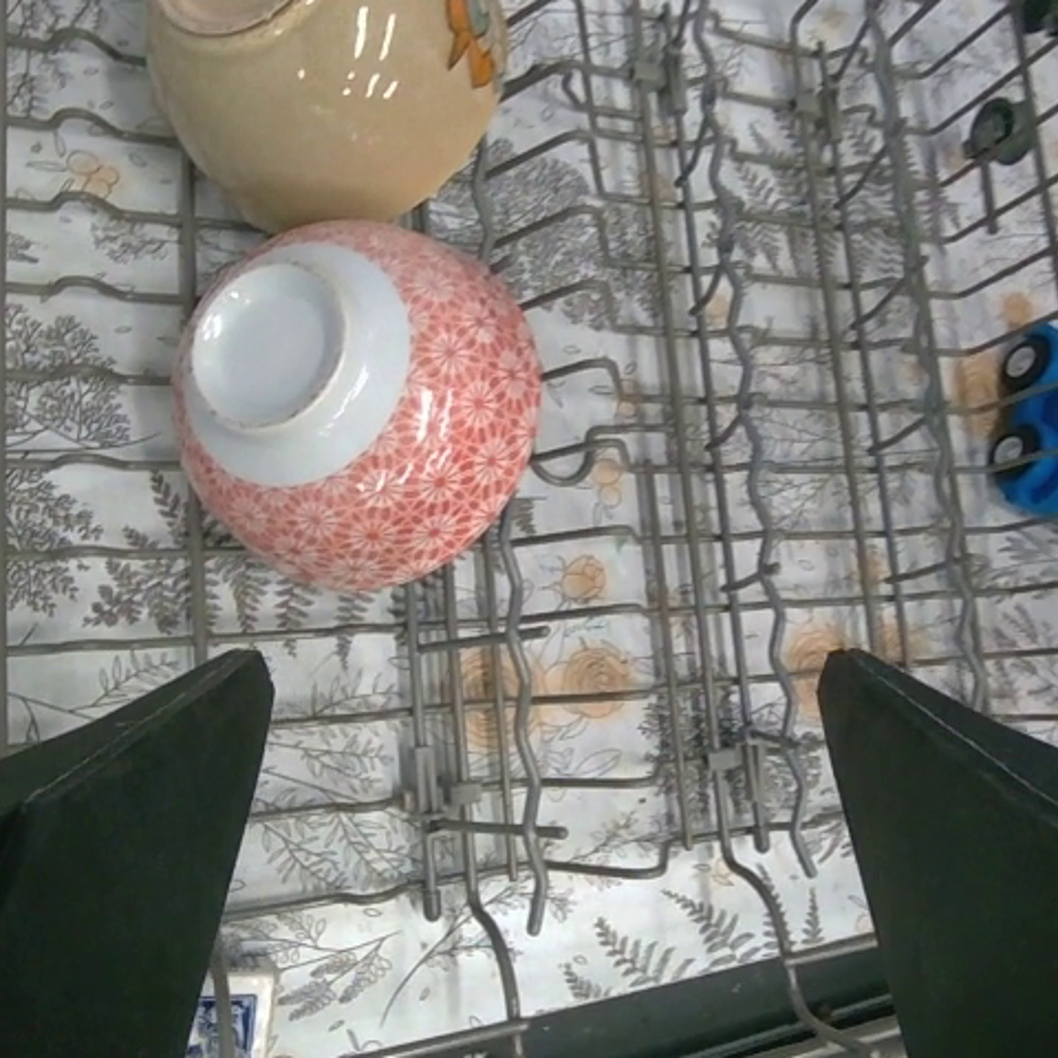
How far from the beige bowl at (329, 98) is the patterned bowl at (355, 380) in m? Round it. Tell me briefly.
~0.09 meters
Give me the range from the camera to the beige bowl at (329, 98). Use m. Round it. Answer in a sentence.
The camera is 0.27 meters from the beige bowl at (329, 98).
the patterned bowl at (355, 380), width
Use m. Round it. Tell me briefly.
Roughly 0.10 meters.
